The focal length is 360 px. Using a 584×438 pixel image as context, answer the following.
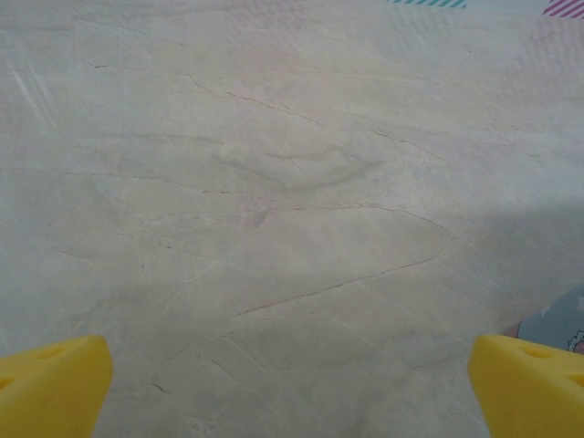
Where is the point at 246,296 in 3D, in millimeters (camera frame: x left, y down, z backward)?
(18, 34, -160)

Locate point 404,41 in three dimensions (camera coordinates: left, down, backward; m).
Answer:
(-0.104, -0.158, -0.314)

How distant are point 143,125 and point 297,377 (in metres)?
0.174

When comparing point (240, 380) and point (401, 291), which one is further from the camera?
point (401, 291)

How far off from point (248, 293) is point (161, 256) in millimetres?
45

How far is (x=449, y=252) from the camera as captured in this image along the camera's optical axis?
0.597 feet

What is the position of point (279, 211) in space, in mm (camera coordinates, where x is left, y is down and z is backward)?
(4, -5, -190)

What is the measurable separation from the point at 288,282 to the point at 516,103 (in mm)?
234

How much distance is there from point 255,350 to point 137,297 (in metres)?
0.057

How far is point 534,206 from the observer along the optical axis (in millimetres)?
206

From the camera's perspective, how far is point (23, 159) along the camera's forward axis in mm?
199

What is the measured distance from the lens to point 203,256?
17.0 centimetres

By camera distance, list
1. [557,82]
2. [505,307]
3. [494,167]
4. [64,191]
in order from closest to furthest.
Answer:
1. [505,307]
2. [64,191]
3. [494,167]
4. [557,82]

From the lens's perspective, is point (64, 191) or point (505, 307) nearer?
point (505, 307)

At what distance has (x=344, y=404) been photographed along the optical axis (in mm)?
136

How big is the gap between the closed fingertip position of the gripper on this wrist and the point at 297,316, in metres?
0.064

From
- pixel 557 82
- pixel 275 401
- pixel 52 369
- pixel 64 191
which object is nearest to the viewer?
pixel 52 369

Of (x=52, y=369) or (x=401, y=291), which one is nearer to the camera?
(x=52, y=369)

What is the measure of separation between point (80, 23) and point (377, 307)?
0.320 meters

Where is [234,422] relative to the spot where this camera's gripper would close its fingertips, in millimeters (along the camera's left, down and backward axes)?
(20, 39, -37)

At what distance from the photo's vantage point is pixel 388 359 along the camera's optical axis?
0.484 ft

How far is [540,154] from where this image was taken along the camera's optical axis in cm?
23.4

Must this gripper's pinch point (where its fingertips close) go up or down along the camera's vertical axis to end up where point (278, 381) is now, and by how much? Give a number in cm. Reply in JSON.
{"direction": "down", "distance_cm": 2.8}

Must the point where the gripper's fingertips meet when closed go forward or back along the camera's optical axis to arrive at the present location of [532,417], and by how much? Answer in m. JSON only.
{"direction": "back", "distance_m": 0.021}

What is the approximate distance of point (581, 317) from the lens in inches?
4.59

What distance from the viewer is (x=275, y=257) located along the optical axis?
0.173m

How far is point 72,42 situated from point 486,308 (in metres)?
0.333
